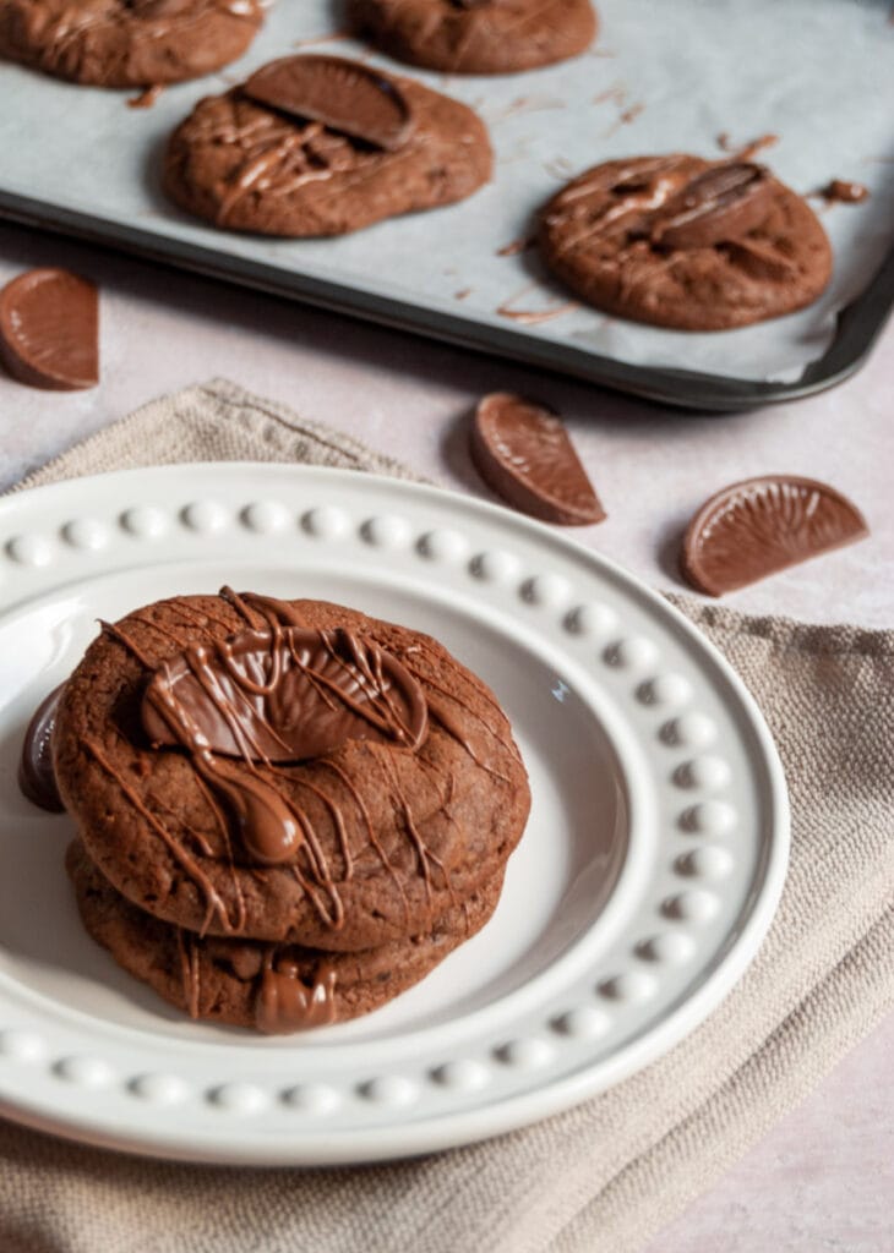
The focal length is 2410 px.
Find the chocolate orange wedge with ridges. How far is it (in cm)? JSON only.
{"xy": [766, 530], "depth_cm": 56.9}
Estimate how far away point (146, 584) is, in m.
0.47
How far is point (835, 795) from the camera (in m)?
0.47
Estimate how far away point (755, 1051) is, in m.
0.43
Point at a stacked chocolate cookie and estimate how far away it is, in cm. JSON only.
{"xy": [281, 803], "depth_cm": 40.0}
